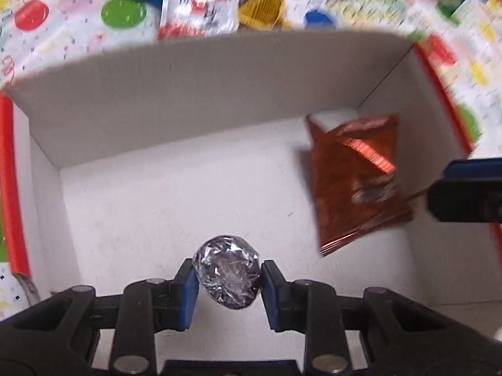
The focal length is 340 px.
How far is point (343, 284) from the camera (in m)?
0.250
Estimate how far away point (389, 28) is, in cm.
35.9
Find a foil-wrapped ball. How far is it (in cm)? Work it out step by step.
Position in the image: (224, 263)
Opposite edges: (203, 244), (256, 296)
Apparent span = √((256 - 203)² + (296 - 244)²) = 74 px
Real span ≈ 3.3 cm
Depth = focal length × real span / apparent span = 340 × 3.3 / 74 = 15.2 cm
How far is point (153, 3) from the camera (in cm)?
30.0
